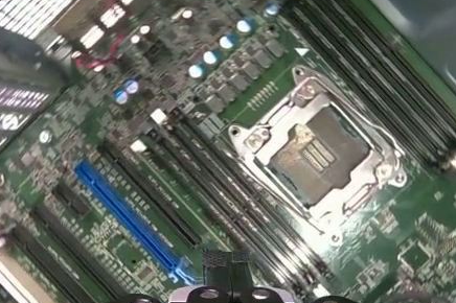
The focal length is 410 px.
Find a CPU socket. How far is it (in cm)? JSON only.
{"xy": [322, 158], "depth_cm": 26.3}
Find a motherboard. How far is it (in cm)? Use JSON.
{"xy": [259, 118], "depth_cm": 26.6}
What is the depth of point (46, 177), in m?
0.271
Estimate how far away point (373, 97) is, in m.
0.261
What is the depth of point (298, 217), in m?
0.265
